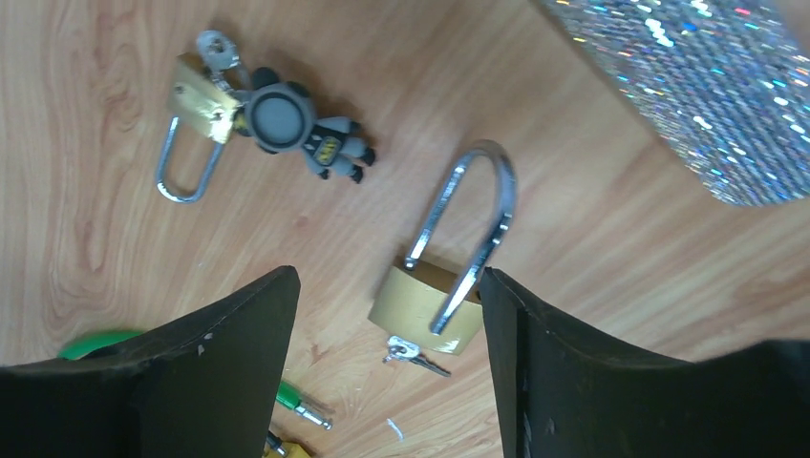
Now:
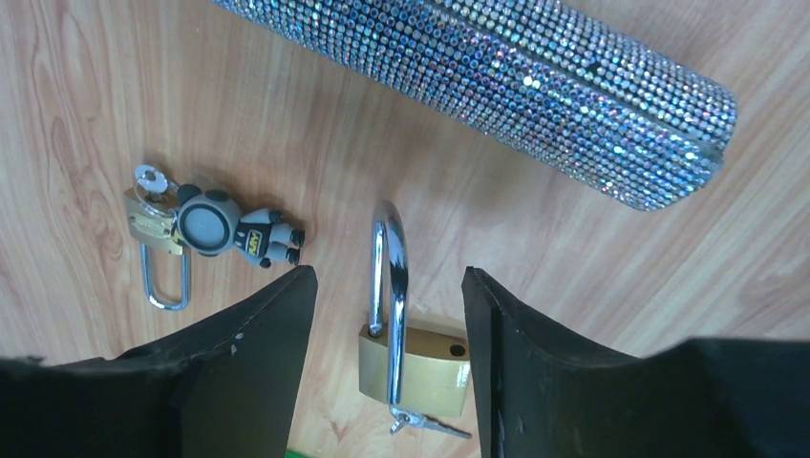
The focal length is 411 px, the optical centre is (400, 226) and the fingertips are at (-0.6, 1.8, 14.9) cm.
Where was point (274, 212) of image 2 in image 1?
[353, 123]
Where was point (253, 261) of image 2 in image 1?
[313, 169]
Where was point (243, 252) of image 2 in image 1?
[307, 157]
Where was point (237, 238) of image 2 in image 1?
[310, 140]
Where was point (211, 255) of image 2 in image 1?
[271, 152]
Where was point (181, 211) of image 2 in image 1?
[256, 96]
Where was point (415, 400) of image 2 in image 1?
[421, 334]
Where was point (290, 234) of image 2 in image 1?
[363, 150]
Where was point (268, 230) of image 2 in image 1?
[344, 140]
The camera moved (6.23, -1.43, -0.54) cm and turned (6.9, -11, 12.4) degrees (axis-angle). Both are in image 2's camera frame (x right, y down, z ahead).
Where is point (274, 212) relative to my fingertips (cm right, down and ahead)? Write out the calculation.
Same point in image 1: (353, 123)
Lens distortion: small
With the camera's turn undone = (353, 123) rotated by (-6.9, 11, -12.4) degrees = (417, 178)
Shift in x = 417 − 274 = 143 px
Pixels from centre = 417 − 400 = 17 px
Depth = (focal length × move right − pixels from centre × move ahead) / shift = (411 × 6.23 − 17 × (-0.54)) / 143 = (2560.53 − (-9.18)) / 143 = 2569.71 / 143 = 18.0 cm
Right of the camera = (x − centre x) × depth / focal length = (274 − 400) × 18.0 / 411 = -5.5 cm
Down from the camera = (y − centre y) × depth / focal length = (212 − 226) × 18.0 / 411 = -0.6 cm
From the fingertips = (right, down, depth) − fingertips = (-5.5, -0.6, 18.0) − (-0.6, 1.8, 14.9) = (-4.9, -2.4, 3.1) cm
Would closing now pinch that exact spot? no
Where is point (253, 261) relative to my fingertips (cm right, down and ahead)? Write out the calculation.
Same point in image 1: (313, 169)
Lens distortion: small
With the camera's turn undone = (313, 169) rotated by (-6.9, 11, -12.4) degrees = (388, 230)
Shift in x = 388 − 253 = 135 px
Pixels from centre = 388 − 400 = -12 px
Depth = (focal length × move right − pixels from centre × move ahead) / shift = (411 × 6.23 − (-12) × (-0.54)) / 135 = (2560.53 − 6.48) / 135 = 2554.05 / 135 = 18.9 cm
Right of the camera = (x − centre x) × depth / focal length = (253 − 400) × 18.9 / 411 = -6.8 cm
Down from the camera = (y − centre y) × depth / focal length = (261 − 226) × 18.9 / 411 = 1.6 cm
From the fingertips = (right, down, depth) − fingertips = (-6.8, 1.6, 18.9) − (-0.6, 1.8, 14.9) = (-6.2, -0.2, 4.0) cm
Would closing now pinch that exact spot? no
